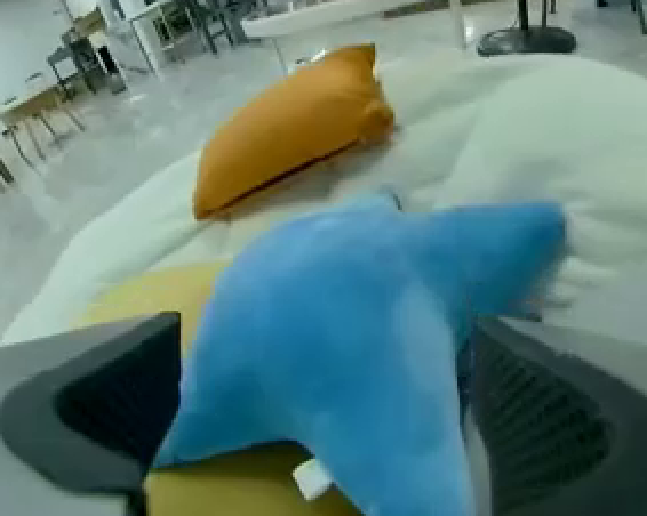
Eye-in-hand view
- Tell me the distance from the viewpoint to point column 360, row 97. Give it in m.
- Approximately 0.365 meters.
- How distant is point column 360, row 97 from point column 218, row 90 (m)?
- Approximately 1.895 meters.
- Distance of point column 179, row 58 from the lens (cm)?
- Approximately 371.1 centimeters.
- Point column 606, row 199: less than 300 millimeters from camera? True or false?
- True.
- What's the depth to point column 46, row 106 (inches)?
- Approximately 82.6 inches.
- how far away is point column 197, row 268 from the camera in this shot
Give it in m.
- Approximately 0.501 meters.
